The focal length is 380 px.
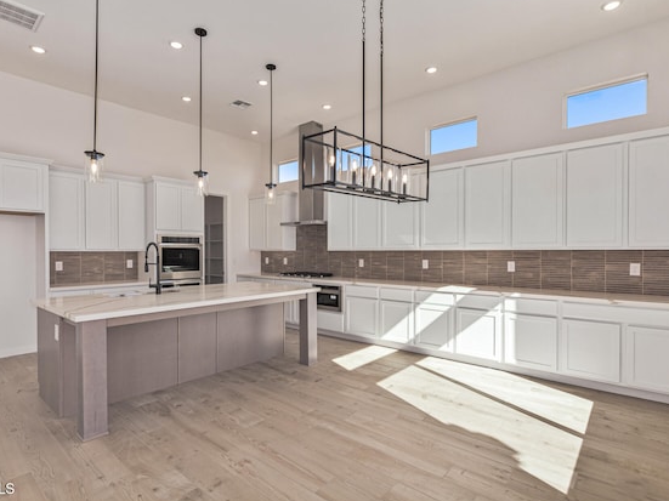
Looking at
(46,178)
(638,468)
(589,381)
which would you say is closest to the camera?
(638,468)

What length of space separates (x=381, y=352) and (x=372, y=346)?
30 cm

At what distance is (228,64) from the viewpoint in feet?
14.6

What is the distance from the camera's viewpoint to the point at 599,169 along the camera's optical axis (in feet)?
12.5

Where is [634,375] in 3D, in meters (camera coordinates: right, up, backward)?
(2.59, -1.09, -3.43)

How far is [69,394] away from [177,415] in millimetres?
855

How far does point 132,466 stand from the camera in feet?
7.43

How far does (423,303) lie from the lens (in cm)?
470

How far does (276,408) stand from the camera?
3.15 m

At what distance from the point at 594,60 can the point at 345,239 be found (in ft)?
11.7

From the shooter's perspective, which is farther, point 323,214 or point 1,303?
point 323,214

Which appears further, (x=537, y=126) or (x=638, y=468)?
(x=537, y=126)

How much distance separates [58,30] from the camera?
3.64 meters

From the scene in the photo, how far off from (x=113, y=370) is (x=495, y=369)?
3777 mm

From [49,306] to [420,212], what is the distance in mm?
4085

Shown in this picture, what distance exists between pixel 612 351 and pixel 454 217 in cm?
206

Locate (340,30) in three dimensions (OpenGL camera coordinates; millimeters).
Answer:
(54, 2174, -3807)

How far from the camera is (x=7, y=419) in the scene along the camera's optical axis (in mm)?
2846

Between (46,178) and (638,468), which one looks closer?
(638,468)

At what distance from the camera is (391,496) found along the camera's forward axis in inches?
80.9

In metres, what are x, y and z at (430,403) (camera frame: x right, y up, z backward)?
(0.81, -1.31, -3.30)

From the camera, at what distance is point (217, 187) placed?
273 inches

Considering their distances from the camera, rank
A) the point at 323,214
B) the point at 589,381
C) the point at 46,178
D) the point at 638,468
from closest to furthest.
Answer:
1. the point at 638,468
2. the point at 589,381
3. the point at 46,178
4. the point at 323,214
